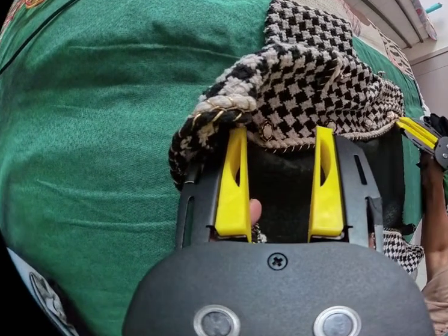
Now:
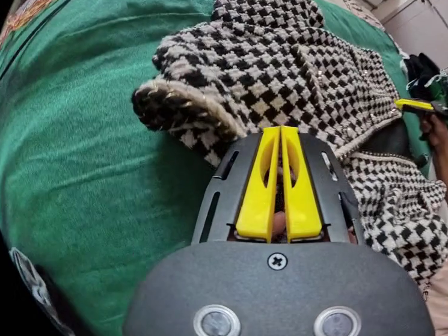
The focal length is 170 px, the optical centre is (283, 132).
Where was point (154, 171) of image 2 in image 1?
[169, 236]
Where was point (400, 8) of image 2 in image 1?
[434, 54]
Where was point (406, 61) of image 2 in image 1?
[426, 119]
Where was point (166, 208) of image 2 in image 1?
hidden
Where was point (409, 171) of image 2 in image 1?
[393, 241]
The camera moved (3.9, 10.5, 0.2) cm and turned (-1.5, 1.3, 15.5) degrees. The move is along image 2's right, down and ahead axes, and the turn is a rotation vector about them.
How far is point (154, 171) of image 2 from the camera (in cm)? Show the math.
Match in image 1: (169, 236)
Lens distortion: too large to triangulate
Estimated depth ~ 14.5 cm
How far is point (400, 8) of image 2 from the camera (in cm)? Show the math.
Match in image 1: (434, 54)
Lens distortion: too large to triangulate
Estimated depth ~ 176.2 cm
